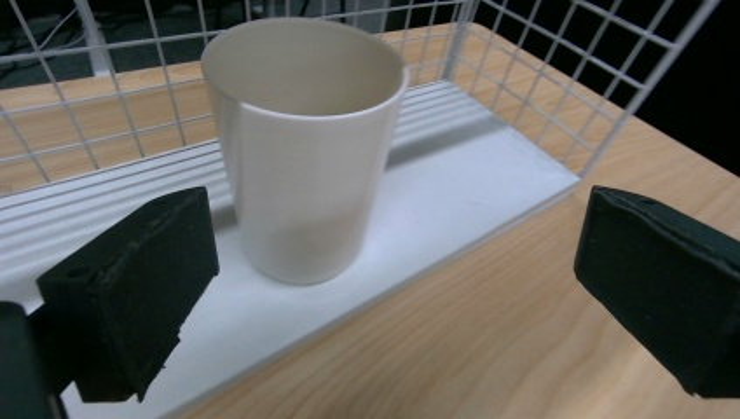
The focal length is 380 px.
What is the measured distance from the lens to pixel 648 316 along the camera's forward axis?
0.237 feet

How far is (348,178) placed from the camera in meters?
0.137

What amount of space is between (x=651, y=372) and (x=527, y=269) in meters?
0.083

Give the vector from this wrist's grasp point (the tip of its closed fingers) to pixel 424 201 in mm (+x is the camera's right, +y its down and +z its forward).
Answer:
(25, -7, 130)

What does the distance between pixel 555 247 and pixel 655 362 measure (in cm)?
8.3

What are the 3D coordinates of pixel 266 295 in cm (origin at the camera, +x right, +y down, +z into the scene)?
(-5.0, 4.1, 18.2)

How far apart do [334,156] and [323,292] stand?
0.087 meters

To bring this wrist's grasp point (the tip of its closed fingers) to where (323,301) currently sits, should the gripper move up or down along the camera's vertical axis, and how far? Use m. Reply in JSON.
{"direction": "down", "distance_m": 0.043}

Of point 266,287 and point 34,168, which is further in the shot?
point 34,168

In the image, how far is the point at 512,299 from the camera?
0.223m

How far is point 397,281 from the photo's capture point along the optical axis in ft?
0.652

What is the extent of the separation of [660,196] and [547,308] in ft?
0.554

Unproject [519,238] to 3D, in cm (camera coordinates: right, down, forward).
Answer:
(10.1, 1.9, 25.6)

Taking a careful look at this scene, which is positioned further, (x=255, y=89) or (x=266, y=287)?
(x=266, y=287)

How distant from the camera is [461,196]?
25.0 cm

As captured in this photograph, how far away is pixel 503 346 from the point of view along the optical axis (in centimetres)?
20.1

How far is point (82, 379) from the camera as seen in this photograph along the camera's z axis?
2.39 inches

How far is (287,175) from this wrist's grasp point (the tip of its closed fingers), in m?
0.044

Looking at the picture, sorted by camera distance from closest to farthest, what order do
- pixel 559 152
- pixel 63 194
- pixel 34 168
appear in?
pixel 63 194 → pixel 34 168 → pixel 559 152

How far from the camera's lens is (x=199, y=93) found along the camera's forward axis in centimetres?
31.3

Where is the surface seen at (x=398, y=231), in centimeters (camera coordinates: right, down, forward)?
(1.7, 1.2, 22.1)

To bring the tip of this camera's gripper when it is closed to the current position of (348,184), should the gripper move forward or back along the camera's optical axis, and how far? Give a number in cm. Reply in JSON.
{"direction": "forward", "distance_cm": 2.8}

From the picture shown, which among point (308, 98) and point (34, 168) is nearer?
point (308, 98)

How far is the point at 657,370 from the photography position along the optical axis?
209 mm

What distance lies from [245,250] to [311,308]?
0.044 meters

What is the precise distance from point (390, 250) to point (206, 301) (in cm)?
9.6

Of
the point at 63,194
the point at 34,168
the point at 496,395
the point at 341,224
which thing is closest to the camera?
the point at 341,224
